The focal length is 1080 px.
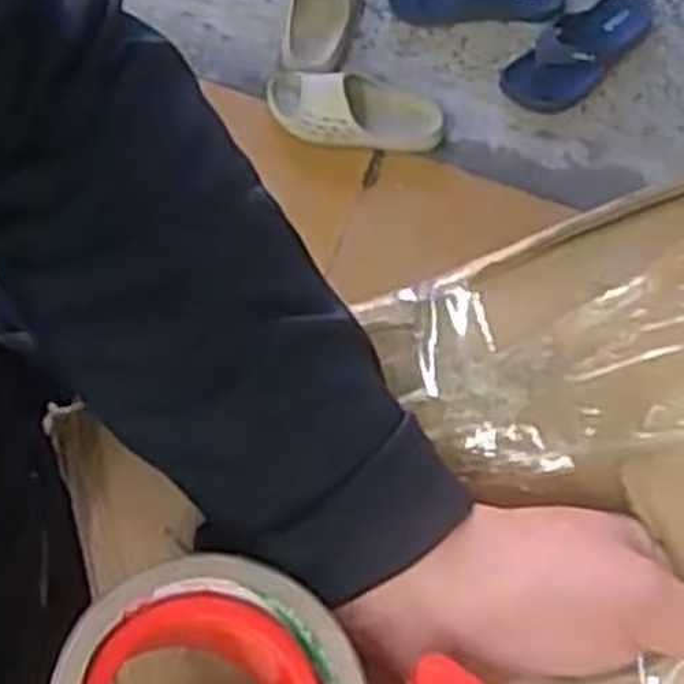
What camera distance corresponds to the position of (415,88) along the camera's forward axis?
141.1 cm

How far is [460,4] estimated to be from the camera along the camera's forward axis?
4.721ft

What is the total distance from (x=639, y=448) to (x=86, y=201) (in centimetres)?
20.6

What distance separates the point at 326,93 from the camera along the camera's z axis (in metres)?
1.369

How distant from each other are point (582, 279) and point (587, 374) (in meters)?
0.035

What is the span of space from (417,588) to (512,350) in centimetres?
9.7

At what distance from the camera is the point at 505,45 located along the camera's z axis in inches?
56.39

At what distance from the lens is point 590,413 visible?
0.390 m

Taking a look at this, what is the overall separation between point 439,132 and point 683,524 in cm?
107.5

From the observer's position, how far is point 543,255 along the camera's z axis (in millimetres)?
407

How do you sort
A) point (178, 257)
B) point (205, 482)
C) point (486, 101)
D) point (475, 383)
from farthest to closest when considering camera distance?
1. point (486, 101)
2. point (475, 383)
3. point (205, 482)
4. point (178, 257)

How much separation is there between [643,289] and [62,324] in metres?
0.204

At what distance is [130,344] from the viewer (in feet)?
1.109

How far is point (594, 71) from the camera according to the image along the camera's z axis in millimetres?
1425

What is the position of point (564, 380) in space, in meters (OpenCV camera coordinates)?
(0.080, 0.013, 0.395)

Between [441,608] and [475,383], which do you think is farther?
[475,383]

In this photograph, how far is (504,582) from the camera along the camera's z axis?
34.9 cm

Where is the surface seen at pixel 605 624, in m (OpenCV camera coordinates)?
(0.079, 0.083, 0.339)

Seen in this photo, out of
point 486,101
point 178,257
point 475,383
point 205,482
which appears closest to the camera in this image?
point 178,257

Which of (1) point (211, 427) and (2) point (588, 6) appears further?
(2) point (588, 6)

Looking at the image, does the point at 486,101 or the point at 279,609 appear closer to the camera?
the point at 279,609

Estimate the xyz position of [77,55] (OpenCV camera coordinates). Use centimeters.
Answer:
(-8.0, -8.6, 31.4)

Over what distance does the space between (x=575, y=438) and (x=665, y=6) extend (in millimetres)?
1253
